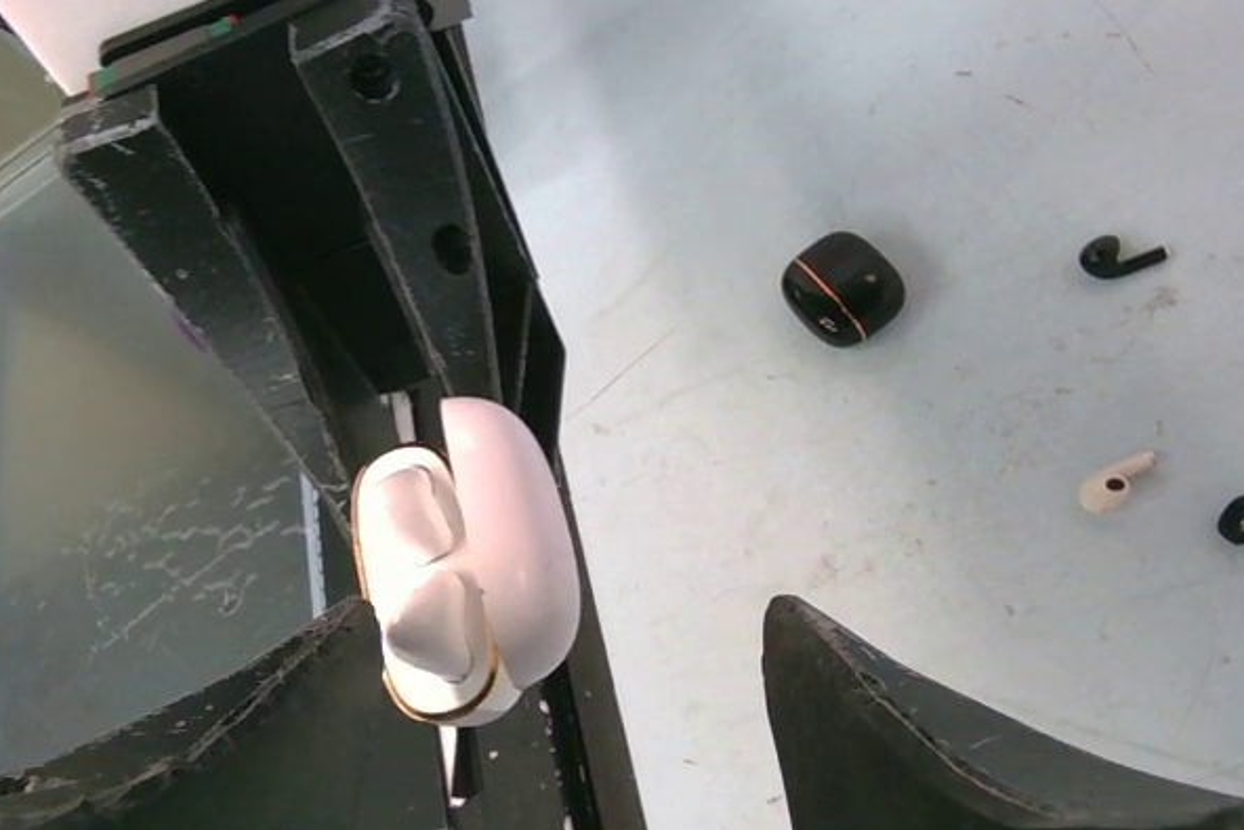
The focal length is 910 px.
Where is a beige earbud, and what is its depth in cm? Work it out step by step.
Location: (1106, 484)
Opposite edges: (1086, 510), (1144, 452)
Size in pixels = √((1144 − 1086)² + (510 − 452)²) = 82 px
Actual size ≈ 3.1 cm
Distance from the camera = focal length × actual size / size in pixels = 910 × 3.1 / 82 = 34.4 cm
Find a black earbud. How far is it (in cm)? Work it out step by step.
Location: (1100, 263)
Opposite edges: (1079, 257), (1167, 257)
Size in pixels = 1167 − 1079 = 88 px
Actual size ≈ 3.3 cm
Distance from the camera = focal length × actual size / size in pixels = 910 × 3.3 / 88 = 34.1 cm
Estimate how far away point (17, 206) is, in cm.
82.7
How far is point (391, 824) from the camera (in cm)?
43.5
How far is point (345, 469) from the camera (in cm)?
18.2
